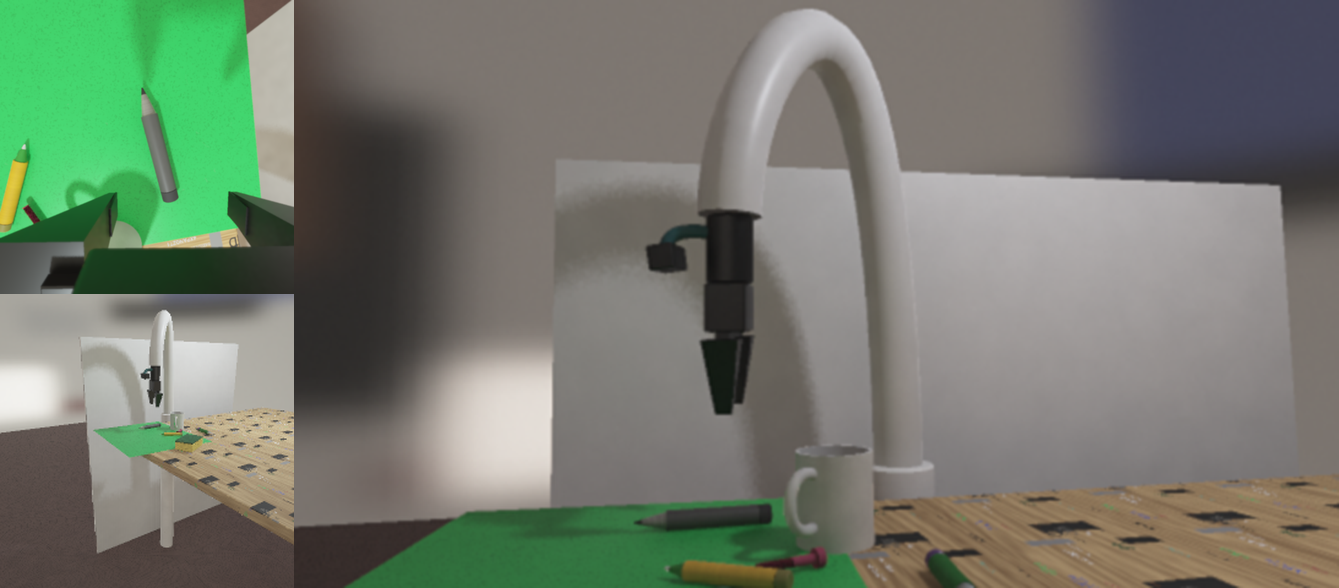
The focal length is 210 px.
Prompt: Depth reading at point (247, 79)? Roughly is fine.
Response: ~238 mm.

Prompt: Distance of the marker @ (158, 150) from the lens? Roughly is fine.
Response: ~223 mm.

Prompt: Range to point (69, 75)? Roughly is fine.
Response: ~226 mm.

Prompt: camera to point (52, 192) distance pls
Roughly is fine.
Response: ~241 mm.

Prompt: In terms of distance from the camera, does point (35, 17) exceed point (286, 87)? (yes/no)
Response: No.

